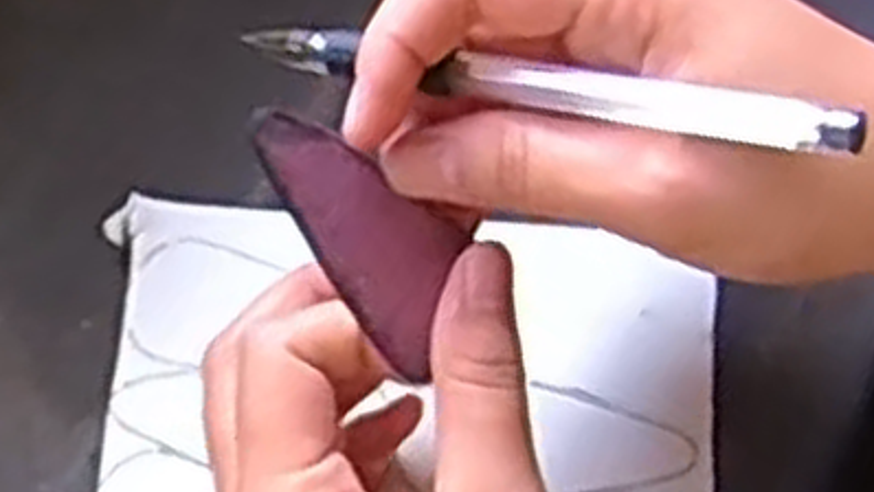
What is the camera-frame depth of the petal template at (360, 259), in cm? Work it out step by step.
Edges: (259, 121), (431, 380)
True size parallel to the image plane ~ 6.2 cm
Size in pixels = sqrt((431 - 259)**2 + (380 - 121)**2) = 311 px
Focal length ~ 1520 px
Depth = focal length * true size / size in pixels = 1520 * 6.2 / 311 = 30.3 cm
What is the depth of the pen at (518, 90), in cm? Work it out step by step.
Edges: (241, 40), (863, 136)
True size parallel to the image plane ~ 12.3 cm
Size in pixels = sqrt((863 - 241)**2 + (136 - 40)**2) = 629 px
Depth = focal length * true size / size in pixels = 1520 * 12.3 / 629 = 29.7 cm
